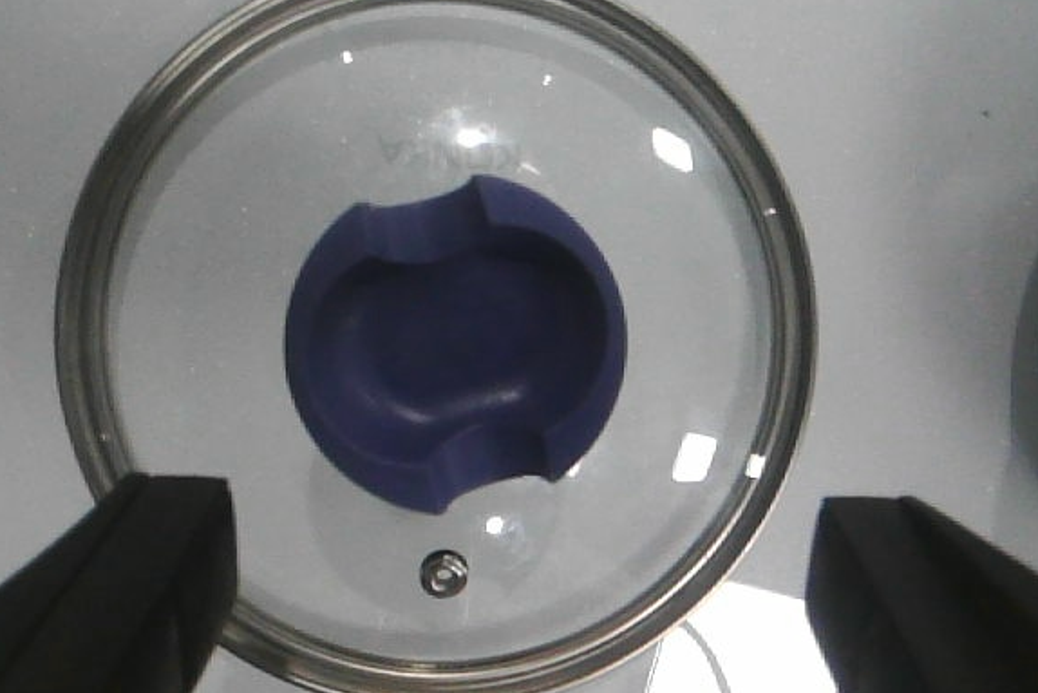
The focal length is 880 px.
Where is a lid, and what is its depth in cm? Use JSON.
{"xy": [436, 259], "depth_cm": 16.1}
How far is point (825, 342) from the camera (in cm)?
22.3
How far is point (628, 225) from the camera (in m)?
0.217
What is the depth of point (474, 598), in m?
0.216
